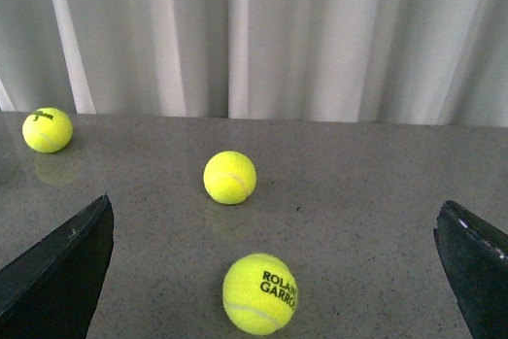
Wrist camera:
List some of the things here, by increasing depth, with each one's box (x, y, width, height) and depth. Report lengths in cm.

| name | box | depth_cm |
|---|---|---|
| yellow tennis ball | [222, 254, 76, 81] | 32.8 |
| yellow tennis ball | [203, 151, 53, 54] | 47.0 |
| yellow tennis ball | [22, 108, 51, 45] | 56.8 |

